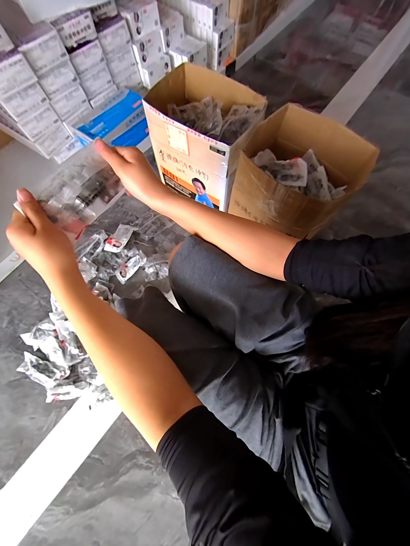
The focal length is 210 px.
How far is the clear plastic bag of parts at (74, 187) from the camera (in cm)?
29.5
